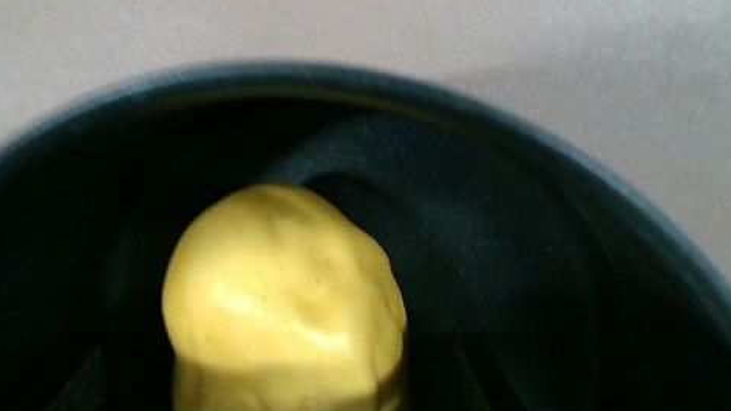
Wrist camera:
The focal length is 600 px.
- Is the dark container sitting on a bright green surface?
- No, the surface is pale beige-grey.
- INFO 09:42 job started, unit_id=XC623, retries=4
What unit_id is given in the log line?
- The unit_id in the log line is XC623.
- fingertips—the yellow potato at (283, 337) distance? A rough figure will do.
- Roughly 0.04 metres
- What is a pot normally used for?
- Cooking food
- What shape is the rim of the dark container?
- Curved, like part of a circle
